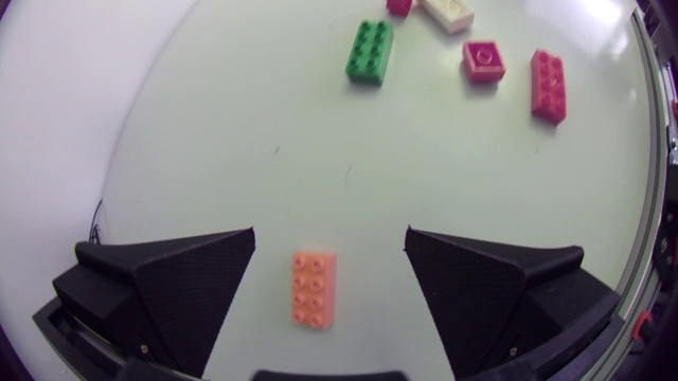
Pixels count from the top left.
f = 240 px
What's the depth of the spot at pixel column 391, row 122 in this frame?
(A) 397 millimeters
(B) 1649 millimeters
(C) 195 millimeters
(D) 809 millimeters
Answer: (C)
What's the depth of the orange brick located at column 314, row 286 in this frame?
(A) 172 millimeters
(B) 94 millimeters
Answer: (A)
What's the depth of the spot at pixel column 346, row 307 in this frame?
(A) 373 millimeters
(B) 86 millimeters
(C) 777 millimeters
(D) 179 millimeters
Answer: (D)
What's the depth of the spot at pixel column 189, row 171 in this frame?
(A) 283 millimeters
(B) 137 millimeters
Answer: (A)
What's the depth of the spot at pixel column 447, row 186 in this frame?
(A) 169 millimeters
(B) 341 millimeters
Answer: (A)
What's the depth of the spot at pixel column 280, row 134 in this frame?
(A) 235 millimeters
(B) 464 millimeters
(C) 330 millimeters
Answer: (A)
